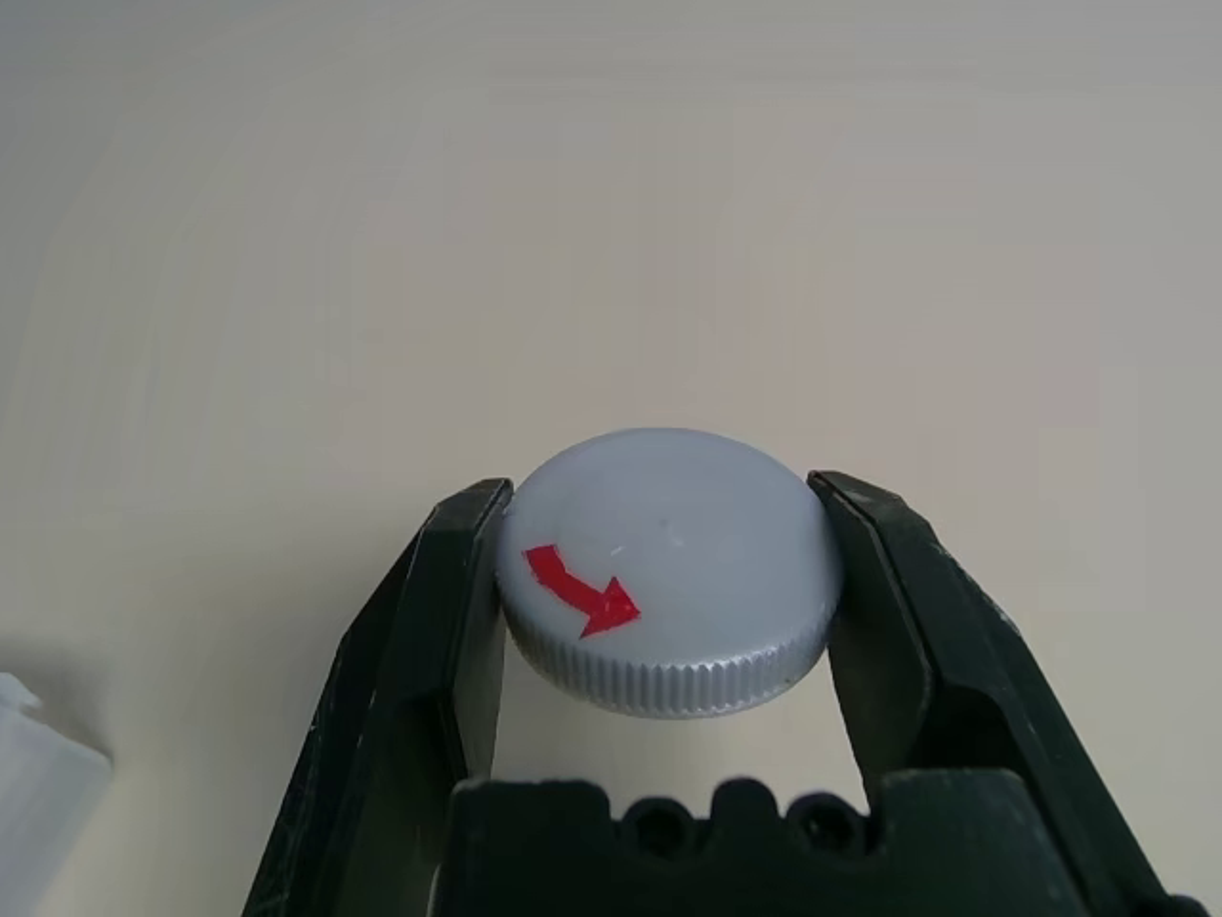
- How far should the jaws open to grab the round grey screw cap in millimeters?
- 47 mm
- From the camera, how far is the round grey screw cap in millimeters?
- 101 mm
